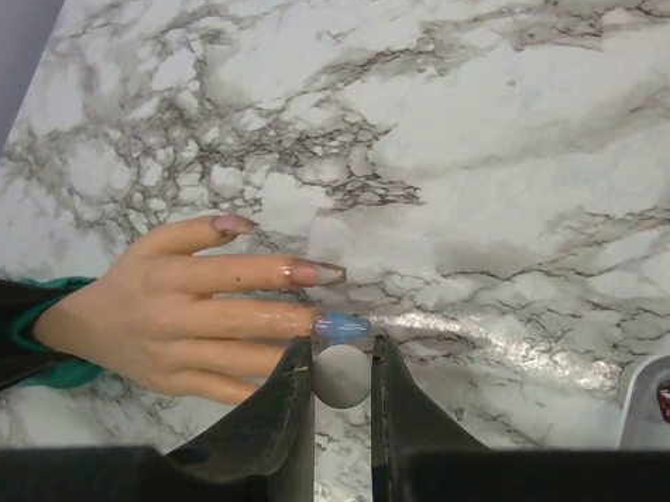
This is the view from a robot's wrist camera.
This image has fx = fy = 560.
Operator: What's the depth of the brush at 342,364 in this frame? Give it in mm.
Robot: 136 mm.
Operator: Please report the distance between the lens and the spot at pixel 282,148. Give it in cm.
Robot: 39.1 cm.
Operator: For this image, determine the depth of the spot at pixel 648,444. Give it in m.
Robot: 0.212 m.
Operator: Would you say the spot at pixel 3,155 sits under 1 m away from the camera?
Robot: Yes.
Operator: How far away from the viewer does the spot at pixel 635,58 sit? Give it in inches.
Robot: 10.5 in.
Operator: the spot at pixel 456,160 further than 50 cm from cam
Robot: No.
